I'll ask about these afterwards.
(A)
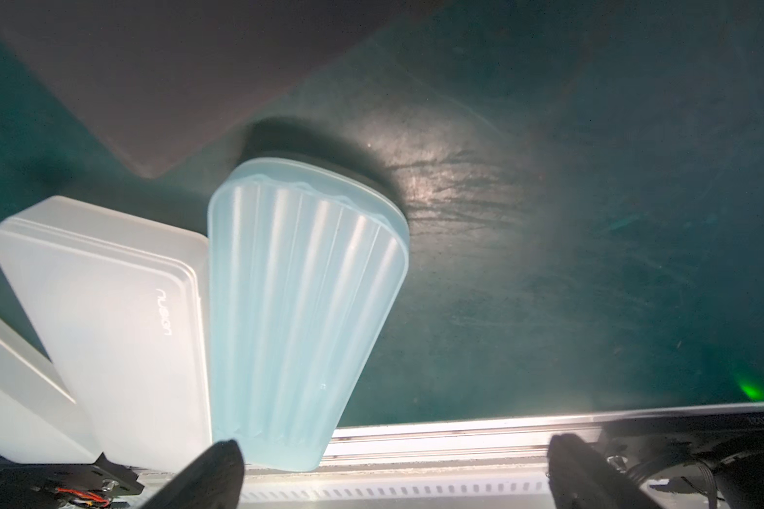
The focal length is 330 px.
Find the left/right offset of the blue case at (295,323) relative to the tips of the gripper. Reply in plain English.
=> Estimate: 4.2 cm to the left.
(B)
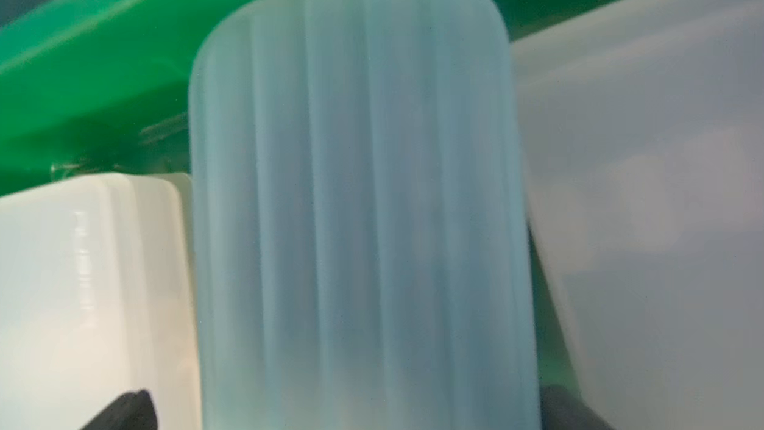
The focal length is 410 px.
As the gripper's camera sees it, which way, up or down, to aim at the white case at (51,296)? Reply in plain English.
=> Up.
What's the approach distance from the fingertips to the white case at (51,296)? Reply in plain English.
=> Close to 2.2 cm.
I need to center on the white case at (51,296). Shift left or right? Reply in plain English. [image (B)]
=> My answer: left.
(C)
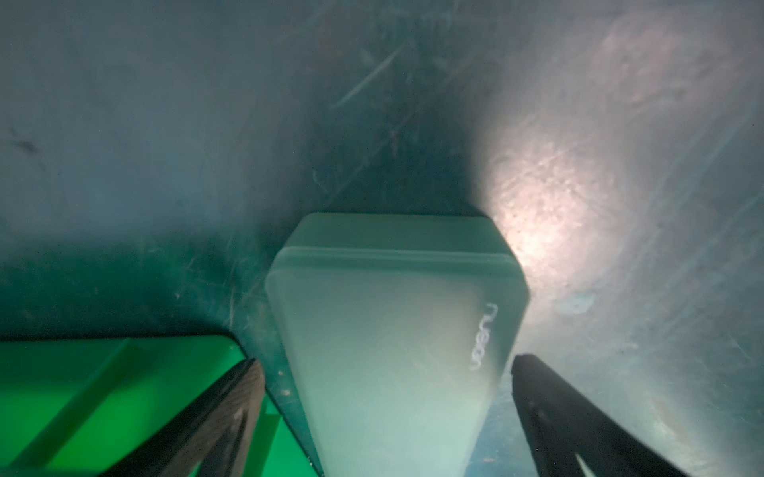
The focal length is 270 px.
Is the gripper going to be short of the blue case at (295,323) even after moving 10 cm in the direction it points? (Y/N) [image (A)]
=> N.
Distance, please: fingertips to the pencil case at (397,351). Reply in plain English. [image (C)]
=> Around 2.2 cm to the pencil case at (397,351).
